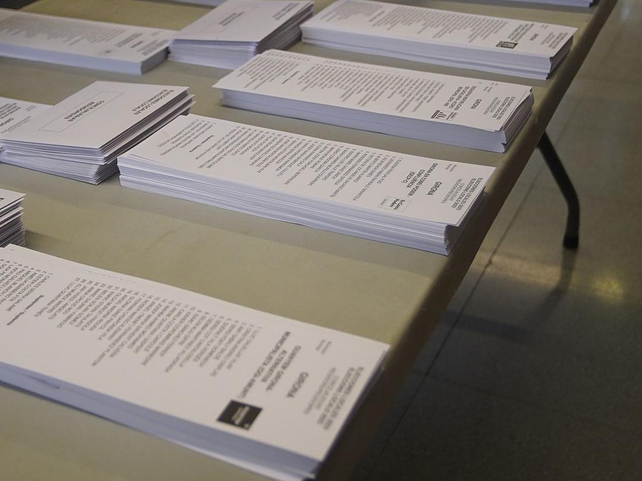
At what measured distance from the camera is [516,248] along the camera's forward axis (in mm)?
2119

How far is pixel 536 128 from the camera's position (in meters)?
1.04

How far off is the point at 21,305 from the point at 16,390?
0.24 feet

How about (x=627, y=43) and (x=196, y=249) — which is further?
(x=627, y=43)

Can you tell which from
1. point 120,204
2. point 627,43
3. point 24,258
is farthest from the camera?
point 627,43

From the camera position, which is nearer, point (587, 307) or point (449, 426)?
point (449, 426)

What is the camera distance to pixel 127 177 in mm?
915

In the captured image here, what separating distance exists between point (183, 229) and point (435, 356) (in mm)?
1047

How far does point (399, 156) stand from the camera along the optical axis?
908 millimetres

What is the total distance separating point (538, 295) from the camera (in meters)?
1.97

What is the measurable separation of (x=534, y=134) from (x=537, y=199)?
129 cm

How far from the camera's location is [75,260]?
31.1 inches

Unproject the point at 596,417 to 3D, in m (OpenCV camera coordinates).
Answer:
(0.48, 0.31, 1.64)

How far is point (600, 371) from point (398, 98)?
926 mm

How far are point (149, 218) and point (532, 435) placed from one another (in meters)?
0.99

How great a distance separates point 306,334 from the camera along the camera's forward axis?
0.65m

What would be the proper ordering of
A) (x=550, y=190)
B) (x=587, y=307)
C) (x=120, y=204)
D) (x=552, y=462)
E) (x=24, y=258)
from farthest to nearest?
(x=550, y=190) > (x=587, y=307) > (x=552, y=462) > (x=120, y=204) > (x=24, y=258)

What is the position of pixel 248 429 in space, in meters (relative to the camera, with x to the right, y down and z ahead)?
(-0.05, 0.12, 0.56)

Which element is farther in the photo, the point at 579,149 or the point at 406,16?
the point at 579,149

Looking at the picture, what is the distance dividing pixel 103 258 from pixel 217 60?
0.48 m

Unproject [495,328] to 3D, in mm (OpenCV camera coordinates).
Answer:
(353, 178, 1871)

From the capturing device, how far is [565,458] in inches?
61.2

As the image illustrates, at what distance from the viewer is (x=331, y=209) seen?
83 centimetres
